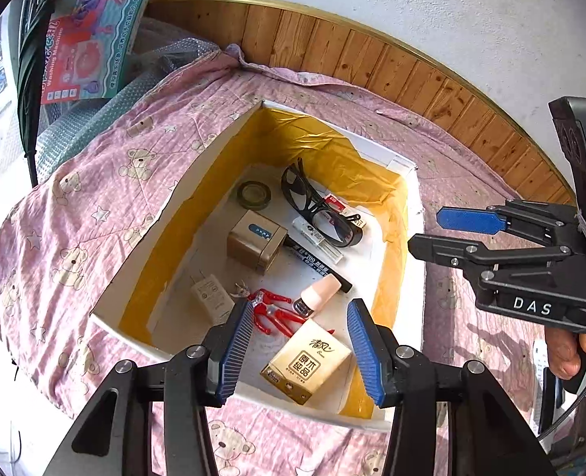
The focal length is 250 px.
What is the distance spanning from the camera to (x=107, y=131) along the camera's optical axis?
1.146 feet

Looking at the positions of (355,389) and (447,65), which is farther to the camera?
(447,65)

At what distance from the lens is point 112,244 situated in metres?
0.260

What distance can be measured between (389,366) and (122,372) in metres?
0.090

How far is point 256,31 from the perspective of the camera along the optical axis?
50.0 centimetres

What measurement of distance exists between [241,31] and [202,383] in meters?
0.759

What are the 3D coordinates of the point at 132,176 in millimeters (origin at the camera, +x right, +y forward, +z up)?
(-245, 317, 93)

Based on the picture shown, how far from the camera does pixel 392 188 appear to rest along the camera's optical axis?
323 mm

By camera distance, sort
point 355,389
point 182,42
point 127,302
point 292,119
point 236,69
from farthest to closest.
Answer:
point 236,69, point 182,42, point 292,119, point 355,389, point 127,302

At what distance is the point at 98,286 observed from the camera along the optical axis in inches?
8.91

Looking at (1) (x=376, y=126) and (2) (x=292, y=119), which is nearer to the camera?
(2) (x=292, y=119)

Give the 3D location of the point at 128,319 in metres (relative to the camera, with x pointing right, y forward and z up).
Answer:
(-0.134, 0.164, -0.066)

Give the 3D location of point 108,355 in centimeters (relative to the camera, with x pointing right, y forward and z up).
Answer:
(-20.0, 19.1, -12.6)

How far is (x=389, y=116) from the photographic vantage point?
1.945 ft

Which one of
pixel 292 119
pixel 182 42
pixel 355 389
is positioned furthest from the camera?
pixel 182 42

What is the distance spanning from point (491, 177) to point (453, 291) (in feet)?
1.777

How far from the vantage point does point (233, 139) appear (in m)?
0.266

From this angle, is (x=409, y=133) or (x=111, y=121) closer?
(x=111, y=121)

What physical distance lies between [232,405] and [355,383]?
0.423ft

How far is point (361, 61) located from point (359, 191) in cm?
42.7

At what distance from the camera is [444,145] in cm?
60.2

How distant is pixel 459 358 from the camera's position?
0.915ft

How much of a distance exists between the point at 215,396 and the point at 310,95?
63.3 cm
